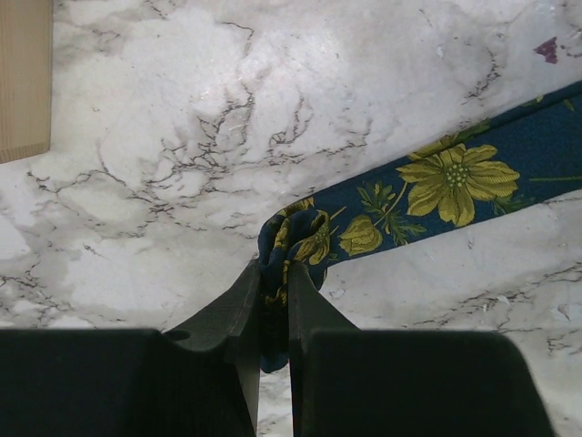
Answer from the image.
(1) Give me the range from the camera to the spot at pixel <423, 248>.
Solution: 0.175 meters.
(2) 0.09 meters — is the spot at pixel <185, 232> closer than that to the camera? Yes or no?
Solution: No.
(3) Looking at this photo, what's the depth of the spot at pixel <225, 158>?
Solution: 0.179 meters.
